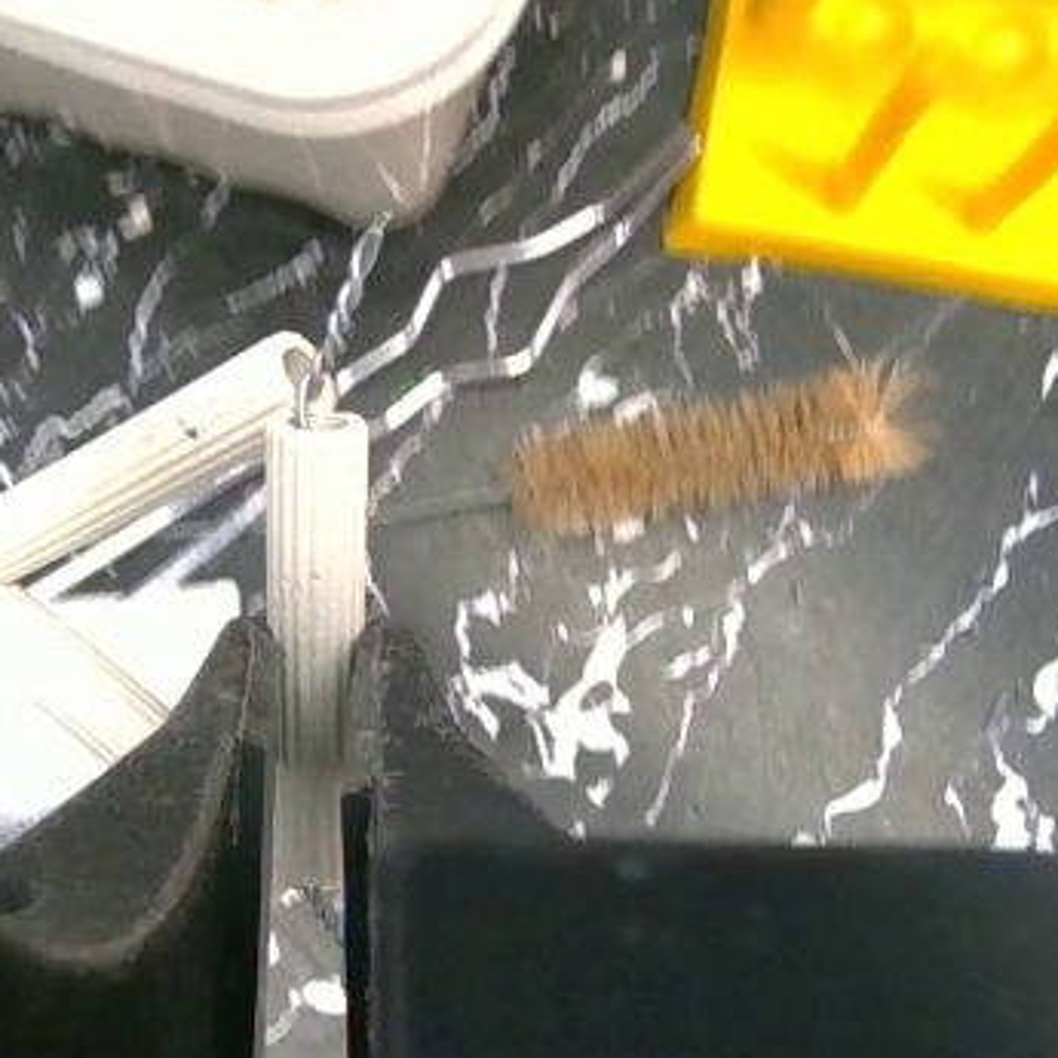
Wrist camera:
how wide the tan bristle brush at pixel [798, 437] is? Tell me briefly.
Maybe 2.6 cm.
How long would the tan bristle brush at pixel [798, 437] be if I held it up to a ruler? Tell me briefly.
9.6 cm end to end.
